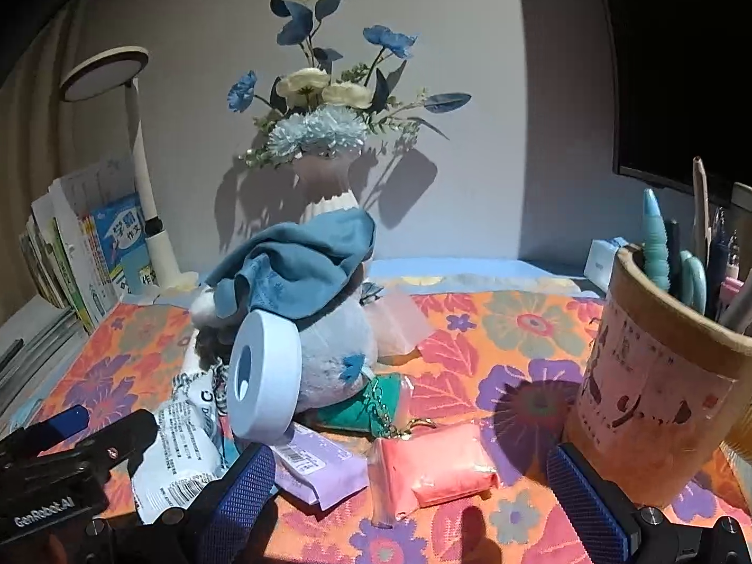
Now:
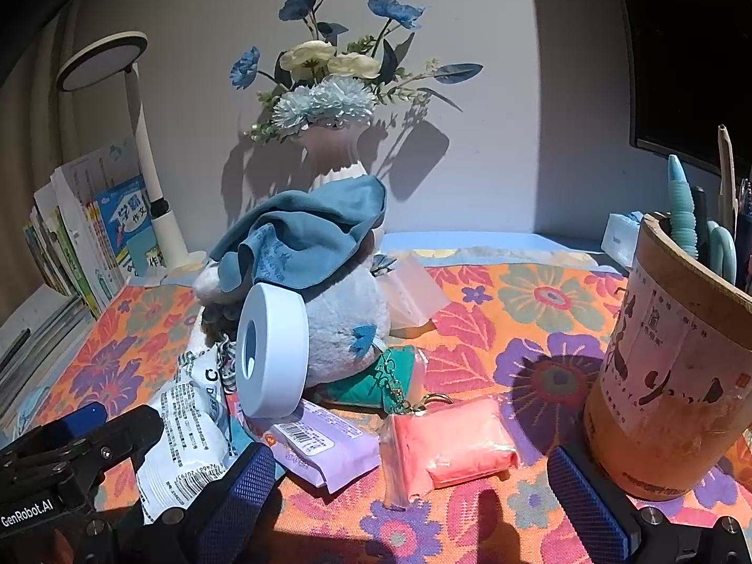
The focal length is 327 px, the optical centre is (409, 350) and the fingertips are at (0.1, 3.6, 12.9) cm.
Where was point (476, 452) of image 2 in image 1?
[458, 473]
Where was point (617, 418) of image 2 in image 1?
[592, 439]
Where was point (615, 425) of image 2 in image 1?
[591, 446]
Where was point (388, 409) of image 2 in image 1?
[375, 433]
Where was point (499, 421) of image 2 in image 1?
[480, 444]
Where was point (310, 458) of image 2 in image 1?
[304, 477]
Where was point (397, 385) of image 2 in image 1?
[384, 411]
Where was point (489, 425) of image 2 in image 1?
[471, 447]
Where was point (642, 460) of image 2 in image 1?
[619, 478]
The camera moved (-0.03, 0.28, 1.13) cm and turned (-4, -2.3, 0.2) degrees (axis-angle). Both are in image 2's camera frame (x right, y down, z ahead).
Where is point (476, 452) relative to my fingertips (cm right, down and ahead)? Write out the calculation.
In image 1: (458, 473)
Lens distortion: small
Corrected for the turn = (458, 473) rotated by (4, 2.3, -0.2) degrees = (471, 448)
Shift in x = 471 - 476 = -5 px, too small to triangulate
Estimated depth ≈ 14.3 cm
Right of the camera ≈ 3.1 cm
Down from the camera ≈ 4.7 cm
Offset = (right, down, depth) - fingertips = (3.1, 4.7, 14.3) - (0.1, 3.6, 12.9) = (3.0, 1.1, 1.4) cm
Between the fingers? maybe
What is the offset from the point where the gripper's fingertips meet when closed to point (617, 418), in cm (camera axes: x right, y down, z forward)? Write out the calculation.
In image 1: (592, 439)
Lens distortion: too large to triangulate
Estimated depth ≈ 13.1 cm
Right of the camera ≈ 10.0 cm
Down from the camera ≈ 3.3 cm
Offset = (right, down, depth) - fingertips = (10.0, 3.3, 13.1) - (0.1, 3.6, 12.9) = (9.9, -0.3, 0.2) cm
Between the fingers? no
